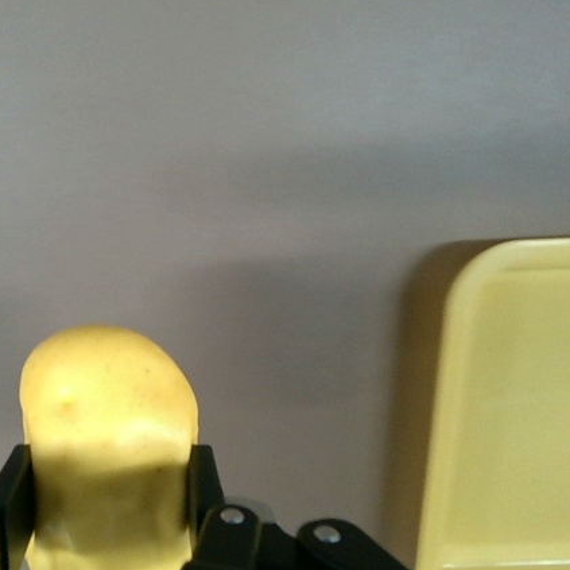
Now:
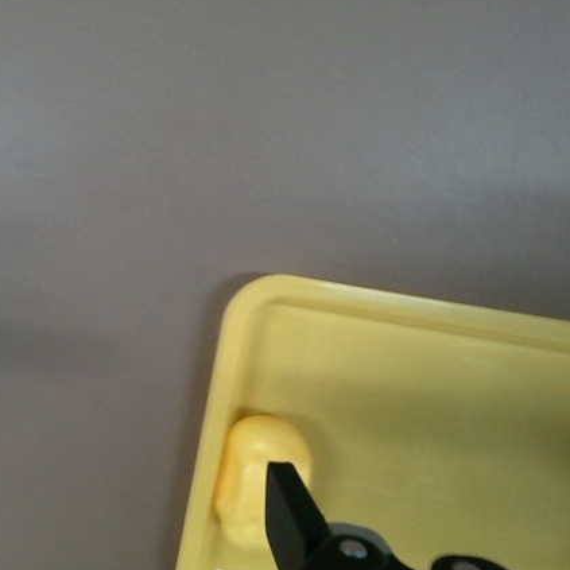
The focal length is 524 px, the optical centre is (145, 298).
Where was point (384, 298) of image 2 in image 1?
out of view
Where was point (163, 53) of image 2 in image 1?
[317, 7]
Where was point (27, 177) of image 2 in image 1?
[166, 191]
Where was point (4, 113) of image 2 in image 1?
[125, 119]
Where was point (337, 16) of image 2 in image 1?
out of view
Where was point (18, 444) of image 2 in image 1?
hidden
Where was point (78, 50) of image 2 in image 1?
[209, 22]
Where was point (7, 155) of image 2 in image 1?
[137, 170]
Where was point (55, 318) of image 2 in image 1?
[225, 349]
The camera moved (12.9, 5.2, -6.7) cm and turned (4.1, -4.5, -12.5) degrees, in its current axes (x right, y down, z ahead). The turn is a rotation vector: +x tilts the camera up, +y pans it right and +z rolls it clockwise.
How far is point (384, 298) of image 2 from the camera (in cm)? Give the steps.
In image 1: out of view, so can't triangulate
Depth by eye ≈ 32.9 cm
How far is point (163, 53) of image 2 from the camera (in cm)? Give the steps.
In image 1: (317, 7)
Lens distortion: small
Without the rotation = (317, 7) rotated by (-4.1, 4.5, 12.5) degrees = (413, 93)
Parallax in x = 413 - 163 = 250 px
Pixels from centre = 413 - 145 = 268 px
Depth = (focal length × move right - pixels from centre × move ahead) / parallax = (524 × 12.9 - 268 × (-6.7)) / 250 = (6759.6 - (-1795.6)) / 250 = 8555.2 / 250 = 34.2 cm
